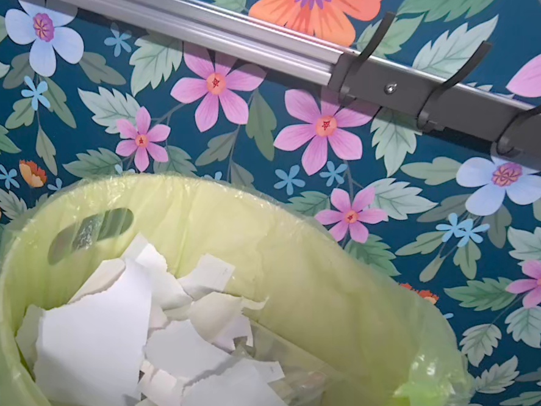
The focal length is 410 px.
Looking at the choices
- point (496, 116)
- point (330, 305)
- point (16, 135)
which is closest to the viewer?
point (330, 305)

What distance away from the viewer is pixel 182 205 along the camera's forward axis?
362mm

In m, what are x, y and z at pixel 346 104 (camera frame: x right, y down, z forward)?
(0.069, -0.090, 0.466)

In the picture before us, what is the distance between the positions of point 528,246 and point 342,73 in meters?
0.306

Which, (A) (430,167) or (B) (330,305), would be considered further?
(A) (430,167)

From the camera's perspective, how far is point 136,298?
0.240m

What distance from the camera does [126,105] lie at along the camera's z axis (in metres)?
0.458

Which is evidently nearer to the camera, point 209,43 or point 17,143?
point 209,43

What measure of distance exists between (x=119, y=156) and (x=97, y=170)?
1.46 inches

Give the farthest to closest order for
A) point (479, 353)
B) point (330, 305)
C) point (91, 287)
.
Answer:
point (479, 353), point (330, 305), point (91, 287)

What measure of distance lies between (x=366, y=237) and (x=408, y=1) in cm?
23.3

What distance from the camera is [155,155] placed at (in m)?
0.485

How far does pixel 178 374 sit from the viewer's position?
9.33 inches

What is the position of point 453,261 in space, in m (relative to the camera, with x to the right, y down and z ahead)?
(0.212, 0.072, 0.559)

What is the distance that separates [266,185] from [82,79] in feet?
0.782

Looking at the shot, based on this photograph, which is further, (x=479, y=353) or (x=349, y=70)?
(x=479, y=353)

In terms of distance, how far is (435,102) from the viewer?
42.9 centimetres

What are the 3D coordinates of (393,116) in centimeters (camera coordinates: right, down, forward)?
(11.6, -7.8, 47.6)

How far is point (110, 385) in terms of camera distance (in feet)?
0.680

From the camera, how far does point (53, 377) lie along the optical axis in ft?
0.625

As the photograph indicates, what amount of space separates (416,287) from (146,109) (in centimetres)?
39.9

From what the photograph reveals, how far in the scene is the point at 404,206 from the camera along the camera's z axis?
523 millimetres

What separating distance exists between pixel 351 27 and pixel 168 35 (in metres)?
0.171
